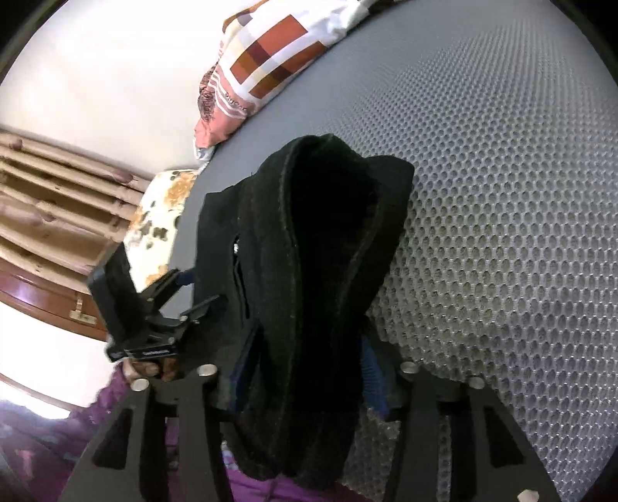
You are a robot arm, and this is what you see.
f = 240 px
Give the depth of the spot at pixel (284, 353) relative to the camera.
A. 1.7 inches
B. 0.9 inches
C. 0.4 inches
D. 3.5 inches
D

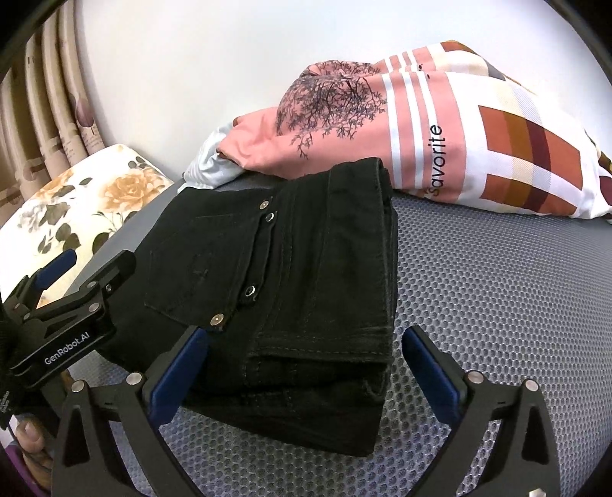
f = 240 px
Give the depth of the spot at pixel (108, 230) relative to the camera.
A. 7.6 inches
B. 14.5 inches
B

